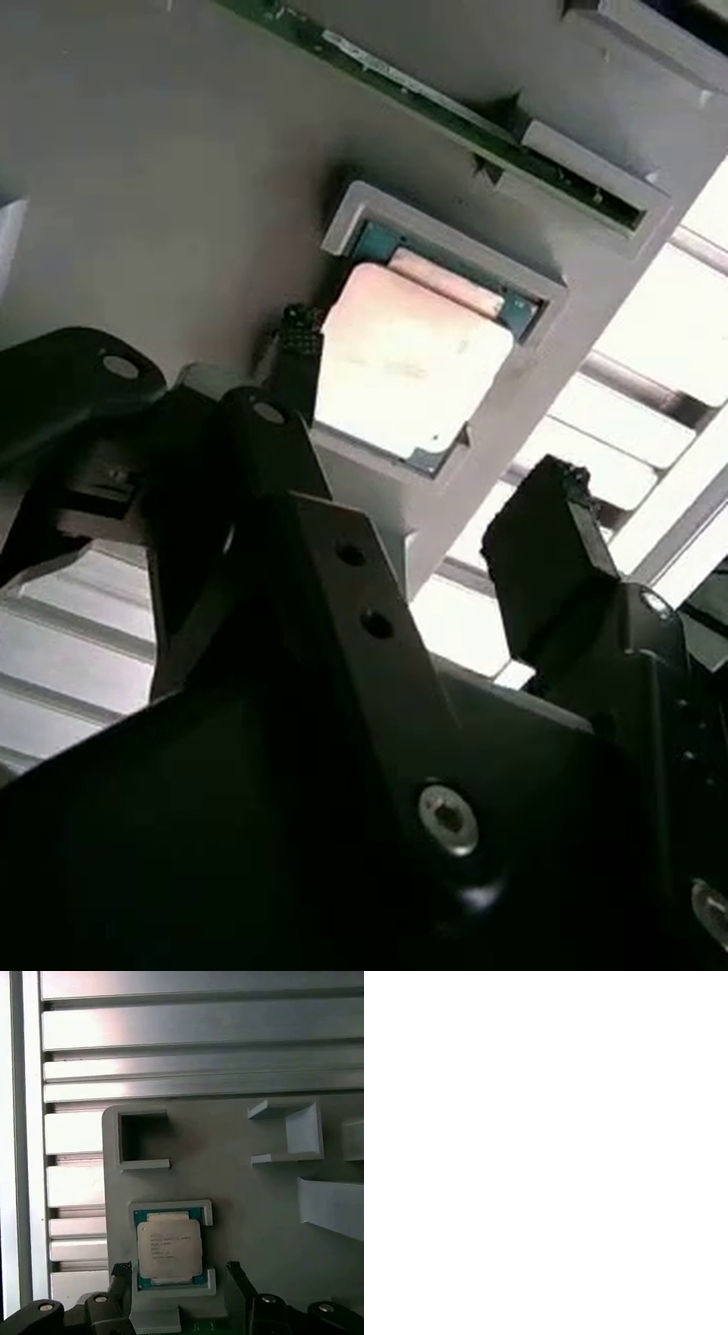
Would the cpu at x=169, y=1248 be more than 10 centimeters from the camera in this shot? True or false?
True

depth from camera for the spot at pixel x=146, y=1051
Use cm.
23.1

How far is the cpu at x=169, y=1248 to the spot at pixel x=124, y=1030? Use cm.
16.4

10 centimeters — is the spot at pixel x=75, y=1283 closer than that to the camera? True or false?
False

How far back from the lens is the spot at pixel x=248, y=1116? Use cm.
22.4

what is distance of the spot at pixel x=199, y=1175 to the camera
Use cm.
22.1

